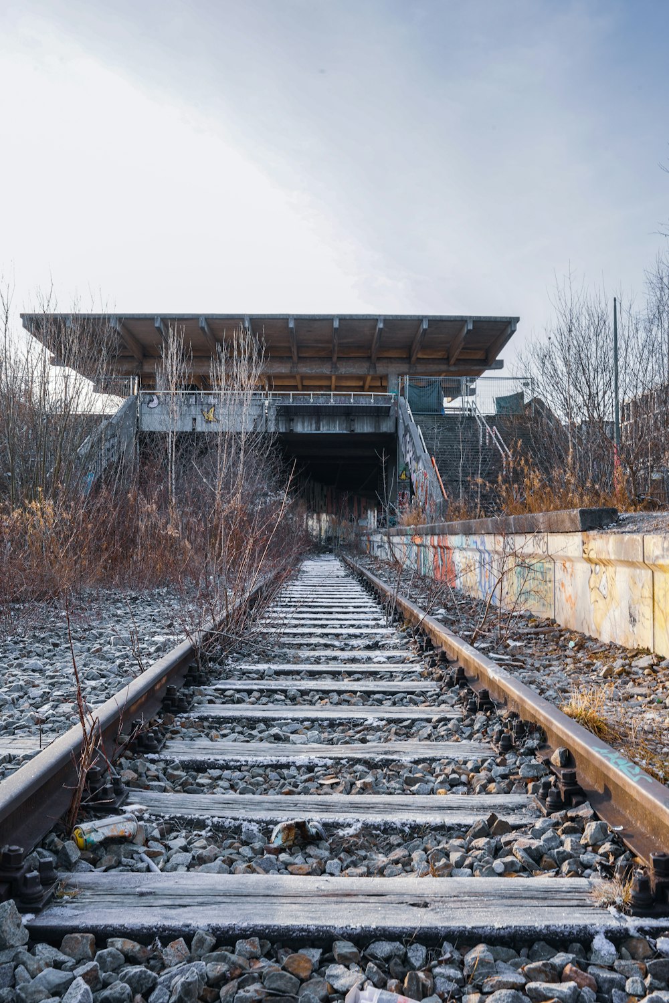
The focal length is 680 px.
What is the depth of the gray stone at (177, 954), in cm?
156.2
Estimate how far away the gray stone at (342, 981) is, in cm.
149.0
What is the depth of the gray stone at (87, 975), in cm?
147.9
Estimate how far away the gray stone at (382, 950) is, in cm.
157.7
